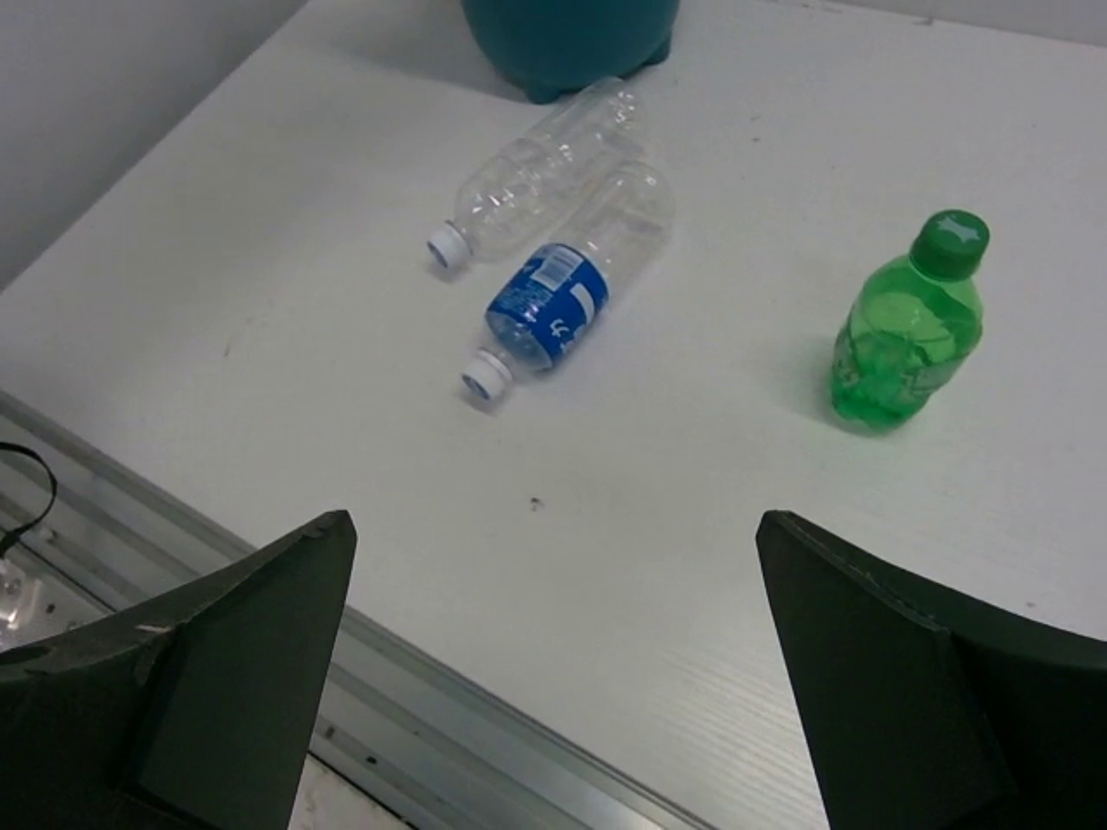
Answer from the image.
### Give your best guess for how wide the green bottle located at column 903, row 331 is.
A) 0.04 m
B) 0.07 m
B)

### Camera-to-green bottle located at column 903, row 331 range?
A) 0.36 m
B) 0.75 m
A)

